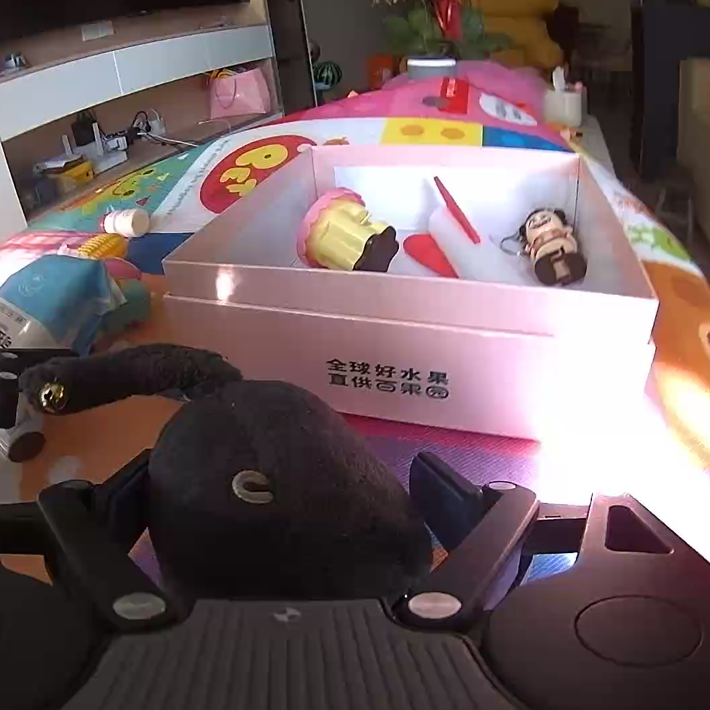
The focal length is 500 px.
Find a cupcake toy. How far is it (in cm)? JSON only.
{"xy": [340, 231], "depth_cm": 28.1}
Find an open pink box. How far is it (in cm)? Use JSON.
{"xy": [414, 359], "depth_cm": 18.1}
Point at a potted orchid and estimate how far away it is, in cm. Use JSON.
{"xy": [434, 10], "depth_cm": 116.4}
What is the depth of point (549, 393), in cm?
16.7
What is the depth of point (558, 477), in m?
0.17
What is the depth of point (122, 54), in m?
1.69
